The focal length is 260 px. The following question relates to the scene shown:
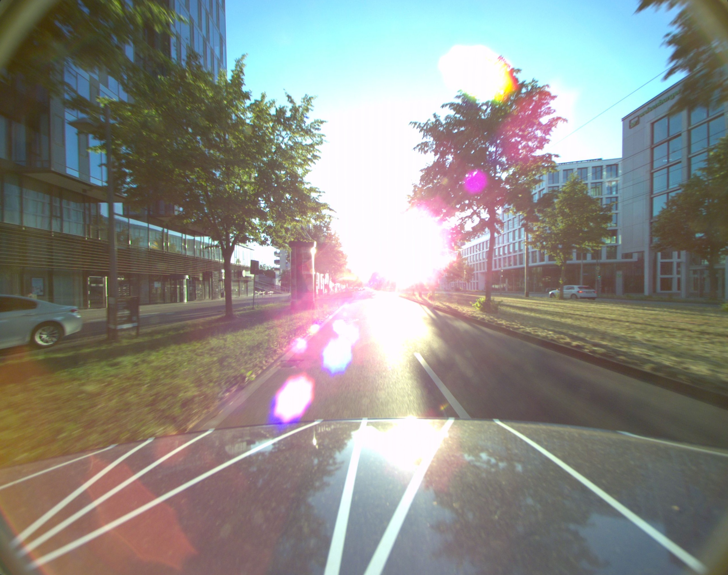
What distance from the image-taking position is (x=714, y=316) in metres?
11.1

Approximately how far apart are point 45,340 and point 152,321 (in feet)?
23.2

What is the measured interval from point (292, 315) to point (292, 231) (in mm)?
4378

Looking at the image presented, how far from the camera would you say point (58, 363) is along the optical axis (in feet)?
18.1

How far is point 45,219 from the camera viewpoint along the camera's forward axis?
15.7m

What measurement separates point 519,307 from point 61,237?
95.9ft

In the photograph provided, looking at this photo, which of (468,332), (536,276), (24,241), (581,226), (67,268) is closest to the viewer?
(468,332)

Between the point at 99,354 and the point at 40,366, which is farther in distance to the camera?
the point at 99,354

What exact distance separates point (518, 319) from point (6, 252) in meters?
25.7

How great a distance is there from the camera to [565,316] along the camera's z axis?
11.5m

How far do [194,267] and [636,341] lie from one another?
34.1 metres

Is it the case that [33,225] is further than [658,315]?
Yes

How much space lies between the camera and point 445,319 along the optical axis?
12.0m

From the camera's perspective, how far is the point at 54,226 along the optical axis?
1604 centimetres

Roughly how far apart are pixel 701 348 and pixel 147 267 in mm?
31335

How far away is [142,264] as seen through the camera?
2285 centimetres

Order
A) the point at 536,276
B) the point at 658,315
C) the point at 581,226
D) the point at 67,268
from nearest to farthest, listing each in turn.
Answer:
the point at 658,315 < the point at 67,268 < the point at 581,226 < the point at 536,276

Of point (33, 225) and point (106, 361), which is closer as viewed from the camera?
point (106, 361)

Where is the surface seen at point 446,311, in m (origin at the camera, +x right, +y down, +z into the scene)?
(4.39, 1.15, 13.81)

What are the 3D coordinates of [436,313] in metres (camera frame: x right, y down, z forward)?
(4.07, 1.30, 14.57)

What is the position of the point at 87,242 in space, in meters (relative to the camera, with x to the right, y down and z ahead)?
(-19.14, -3.29, 17.61)

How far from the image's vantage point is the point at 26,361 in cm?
566

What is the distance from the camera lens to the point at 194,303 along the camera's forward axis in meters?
25.4
